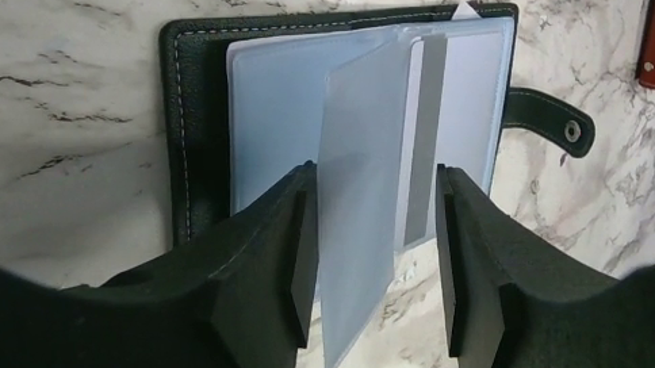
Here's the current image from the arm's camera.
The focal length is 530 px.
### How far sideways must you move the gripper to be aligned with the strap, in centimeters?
7.1 cm right.

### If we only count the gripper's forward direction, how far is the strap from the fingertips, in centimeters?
About 8.4 cm.

